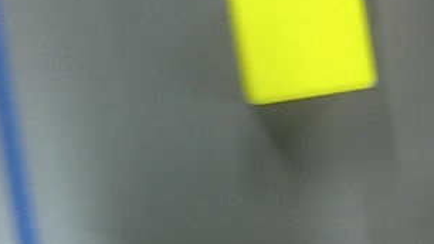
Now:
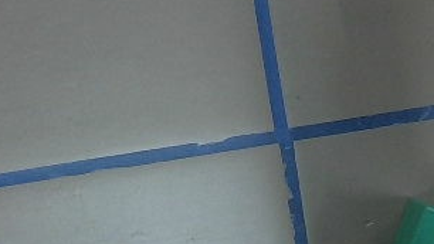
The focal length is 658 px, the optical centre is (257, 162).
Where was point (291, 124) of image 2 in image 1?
out of view
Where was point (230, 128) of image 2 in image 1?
out of view
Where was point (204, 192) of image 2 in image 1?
out of view
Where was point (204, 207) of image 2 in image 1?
out of view
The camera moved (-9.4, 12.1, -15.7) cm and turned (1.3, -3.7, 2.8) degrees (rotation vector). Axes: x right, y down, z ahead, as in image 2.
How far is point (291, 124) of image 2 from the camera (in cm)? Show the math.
Same point in image 1: out of view, so can't triangulate
Depth ≈ 47.5 cm
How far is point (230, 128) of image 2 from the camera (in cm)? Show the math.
Same point in image 1: out of view, so can't triangulate
Depth ≈ 47.6 cm
